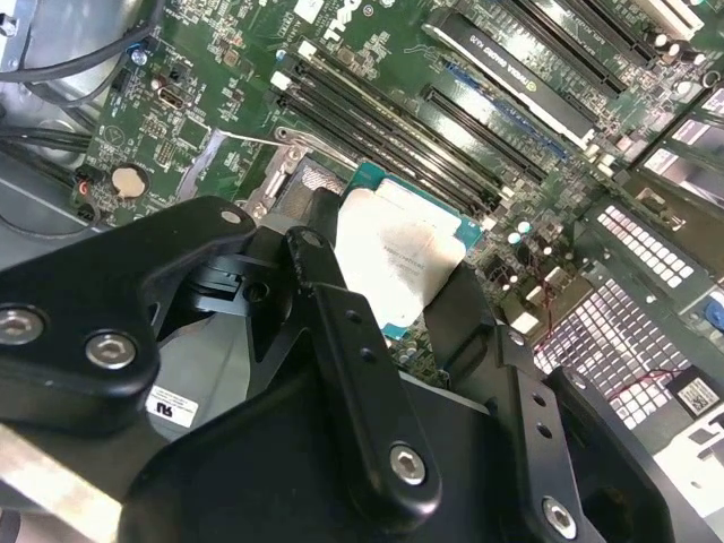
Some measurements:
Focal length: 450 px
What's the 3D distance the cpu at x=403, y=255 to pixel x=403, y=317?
24 mm.
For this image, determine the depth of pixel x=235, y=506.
54 mm.
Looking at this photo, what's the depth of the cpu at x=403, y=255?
144 mm.
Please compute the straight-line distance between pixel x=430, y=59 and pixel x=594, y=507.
230 mm.
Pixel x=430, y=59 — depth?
250 mm.
